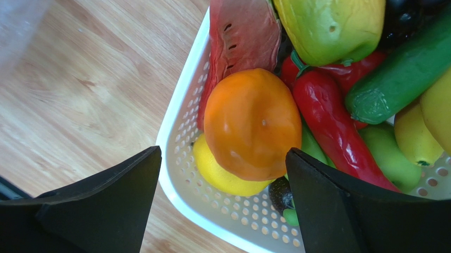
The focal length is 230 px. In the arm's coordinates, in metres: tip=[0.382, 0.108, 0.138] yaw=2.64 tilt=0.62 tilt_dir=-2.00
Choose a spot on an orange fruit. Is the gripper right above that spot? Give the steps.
Orange fruit: at (253, 123)
Going straight down, the gripper lands at: (222, 148)
Error right in the image ≈ 0.021 m
Error up in the image ≈ 0.016 m
Image right, in the arm's axes = (cos(yaw), sin(yaw)) = (cos(2.64), sin(2.64)) = (-0.877, 0.481)
Image up, in the arm's axes = (-sin(yaw), cos(yaw)) = (-0.481, -0.877)
Move = error right × image right + error up × image up = 0.021 × (-0.877, 0.481) + 0.016 × (-0.481, -0.877) = (-0.026, -0.004) m
New position = tip + move = (0.382, 0.108) + (-0.026, -0.004) = (0.356, 0.104) m
Distance to move = √((-0.026)² + (-0.004)²) = 0.026 m
Lined up (within 0.02 m)? 0.026 ≥ 0.02, so no
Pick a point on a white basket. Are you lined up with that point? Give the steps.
White basket: at (180, 174)
Going straight down, the gripper lands at: (222, 148)
Error right in the image ≈ -0.043 m
Error up in the image ≈ -0.044 m
Image right, in the arm's axes = (cos(yaw), sin(yaw)) = (cos(2.64), sin(2.64)) = (-0.877, 0.481)
Image up, in the arm's axes = (-sin(yaw), cos(yaw)) = (-0.481, -0.877)
Move = error right × image right + error up × image up = -0.043 × (-0.877, 0.481) + (-0.044) × (-0.481, -0.877) = (0.059, 0.018) m
New position = tip + move = (0.382, 0.108) + (0.059, 0.018) = (0.441, 0.126) m
Distance to move = √(0.059² + 0.018²) = 0.062 m
Lined up (within 0.02 m)? 0.062 ≥ 0.02, so no
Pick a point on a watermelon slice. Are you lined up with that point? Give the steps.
Watermelon slice: at (243, 32)
Going straight down, the gripper lands at: (222, 148)
Error right in the image ≈ 0.014 m
Error up in the image ≈ 0.076 m
Image right, in the arm's axes = (cos(yaw), sin(yaw)) = (cos(2.64), sin(2.64)) = (-0.877, 0.481)
Image up, in the arm's axes = (-sin(yaw), cos(yaw)) = (-0.481, -0.877)
Move = error right × image right + error up × image up = 0.014 × (-0.877, 0.481) + 0.076 × (-0.481, -0.877) = (-0.049, -0.060) m
New position = tip + move = (0.382, 0.108) + (-0.049, -0.060) = (0.333, 0.048) m
Distance to move = √((-0.049)² + (-0.060)²) = 0.077 m
Lined up (within 0.02 m)? 0.077 ≥ 0.02, so no
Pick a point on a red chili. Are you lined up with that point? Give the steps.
Red chili: at (328, 121)
Going straight down, the gripper lands at: (222, 148)
Error right in the image ≈ 0.075 m
Error up in the image ≈ 0.016 m
Image right, in the arm's axes = (cos(yaw), sin(yaw)) = (cos(2.64), sin(2.64)) = (-0.877, 0.481)
Image up, in the arm's axes = (-sin(yaw), cos(yaw)) = (-0.481, -0.877)
Move = error right × image right + error up × image up = 0.075 × (-0.877, 0.481) + 0.016 × (-0.481, -0.877) = (-0.073, 0.022) m
New position = tip + move = (0.382, 0.108) + (-0.073, 0.022) = (0.309, 0.130) m
Distance to move = √((-0.073)² + 0.022²) = 0.076 m
Lined up (within 0.02 m)? 0.076 ≥ 0.02, so no
